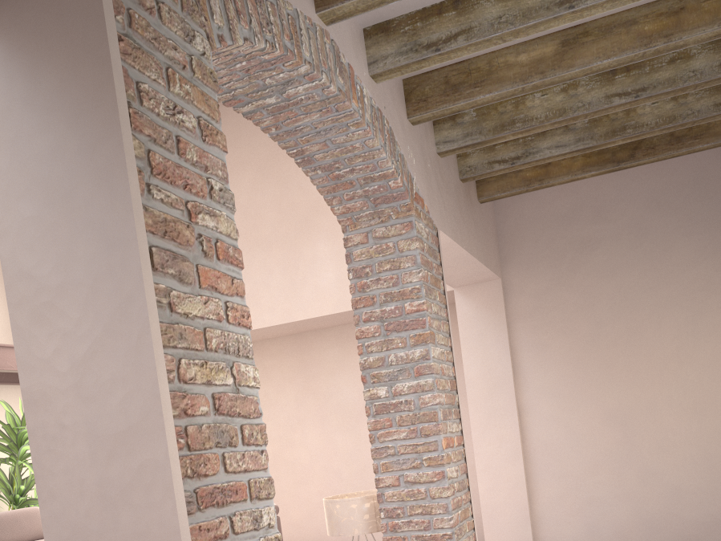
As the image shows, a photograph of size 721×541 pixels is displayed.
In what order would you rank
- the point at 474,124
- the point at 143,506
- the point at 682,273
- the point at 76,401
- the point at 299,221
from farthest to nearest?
the point at 299,221 → the point at 682,273 → the point at 474,124 → the point at 76,401 → the point at 143,506

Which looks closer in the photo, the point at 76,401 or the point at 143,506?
the point at 143,506

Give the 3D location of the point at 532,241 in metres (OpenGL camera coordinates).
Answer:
(1.34, 0.22, -5.90)

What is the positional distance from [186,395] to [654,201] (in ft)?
15.7

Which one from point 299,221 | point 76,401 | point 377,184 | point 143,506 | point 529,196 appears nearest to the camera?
point 143,506

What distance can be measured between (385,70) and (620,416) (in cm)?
331

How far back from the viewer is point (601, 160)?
518 cm

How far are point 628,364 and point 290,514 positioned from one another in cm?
360

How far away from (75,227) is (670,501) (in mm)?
4891

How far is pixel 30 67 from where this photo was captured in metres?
1.81

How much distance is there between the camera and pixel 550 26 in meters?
3.29

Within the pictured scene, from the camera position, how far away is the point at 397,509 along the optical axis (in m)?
3.58

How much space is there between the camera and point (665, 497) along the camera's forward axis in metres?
5.19

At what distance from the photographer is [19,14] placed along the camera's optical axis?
72.2 inches

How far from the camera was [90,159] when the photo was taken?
1.71 meters

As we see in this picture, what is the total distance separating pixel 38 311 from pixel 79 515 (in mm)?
475

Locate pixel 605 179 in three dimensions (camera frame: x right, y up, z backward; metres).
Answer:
(1.83, 0.66, -5.78)

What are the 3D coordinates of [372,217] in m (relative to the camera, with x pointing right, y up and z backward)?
(0.06, 0.25, -3.87)

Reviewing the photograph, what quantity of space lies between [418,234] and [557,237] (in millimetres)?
2356

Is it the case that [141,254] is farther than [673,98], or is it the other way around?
[673,98]

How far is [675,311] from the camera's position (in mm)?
5417

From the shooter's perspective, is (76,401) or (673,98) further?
(673,98)

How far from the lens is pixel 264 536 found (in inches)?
71.9
